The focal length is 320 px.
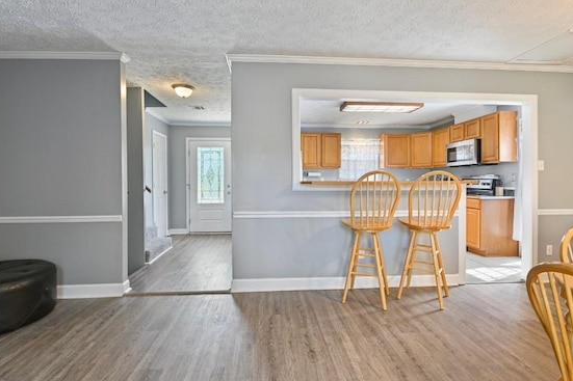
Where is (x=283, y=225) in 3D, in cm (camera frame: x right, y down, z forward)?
(-3, 36, 322)

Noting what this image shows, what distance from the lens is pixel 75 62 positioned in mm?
3076

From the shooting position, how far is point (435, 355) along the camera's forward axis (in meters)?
2.03

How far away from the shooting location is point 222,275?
380cm

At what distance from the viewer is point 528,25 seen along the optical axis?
246 cm

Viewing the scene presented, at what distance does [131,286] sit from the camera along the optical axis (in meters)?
3.42

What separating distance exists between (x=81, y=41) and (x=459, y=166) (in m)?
5.87

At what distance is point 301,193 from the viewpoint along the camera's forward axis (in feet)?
10.6

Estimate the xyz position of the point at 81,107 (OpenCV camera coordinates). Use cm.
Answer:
(-199, -81, 310)

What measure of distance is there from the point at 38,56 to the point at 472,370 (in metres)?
4.34

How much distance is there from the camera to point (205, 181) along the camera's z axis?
22.2 ft

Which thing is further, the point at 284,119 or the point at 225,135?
the point at 225,135

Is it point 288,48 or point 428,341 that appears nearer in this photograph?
point 428,341

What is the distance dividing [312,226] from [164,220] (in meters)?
4.12

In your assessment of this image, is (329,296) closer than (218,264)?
Yes

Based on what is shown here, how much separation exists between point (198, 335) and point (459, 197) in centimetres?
240

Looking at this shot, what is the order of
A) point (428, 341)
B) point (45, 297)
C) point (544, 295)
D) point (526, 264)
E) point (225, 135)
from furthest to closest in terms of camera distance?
point (225, 135), point (526, 264), point (45, 297), point (428, 341), point (544, 295)

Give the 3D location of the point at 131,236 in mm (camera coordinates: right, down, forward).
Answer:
(-1957, 576, 4041)

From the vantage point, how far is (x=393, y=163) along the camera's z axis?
6595mm

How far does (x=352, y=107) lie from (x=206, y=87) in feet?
6.91

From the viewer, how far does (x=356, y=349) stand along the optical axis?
2.11 meters

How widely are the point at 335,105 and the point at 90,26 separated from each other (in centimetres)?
335

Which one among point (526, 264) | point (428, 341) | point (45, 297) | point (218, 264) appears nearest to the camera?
point (428, 341)
